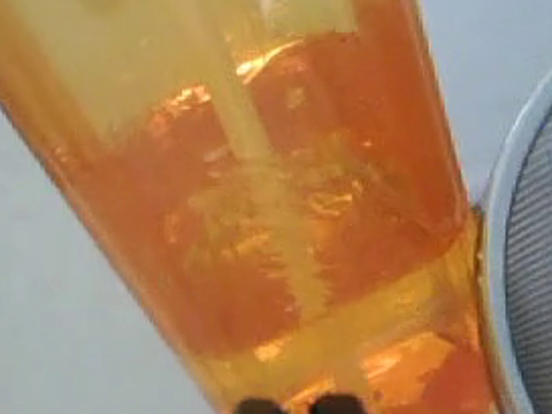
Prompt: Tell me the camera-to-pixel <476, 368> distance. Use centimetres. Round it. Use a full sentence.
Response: Pixel <476, 368> lies at roughly 25 centimeters from the camera.

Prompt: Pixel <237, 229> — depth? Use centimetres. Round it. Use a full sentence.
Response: Looking through the camera, pixel <237, 229> is about 19 centimeters away.

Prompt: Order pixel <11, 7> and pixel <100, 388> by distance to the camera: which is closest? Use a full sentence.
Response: Weighing pixel <11, 7> against pixel <100, 388> for camera distance, the nearer is pixel <11, 7>.

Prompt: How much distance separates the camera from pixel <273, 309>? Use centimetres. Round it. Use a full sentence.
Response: In this image, the depth of pixel <273, 309> is roughly 20 centimeters.

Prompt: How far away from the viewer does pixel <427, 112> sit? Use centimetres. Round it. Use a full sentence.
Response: From the lens, pixel <427, 112> is about 19 centimeters away.

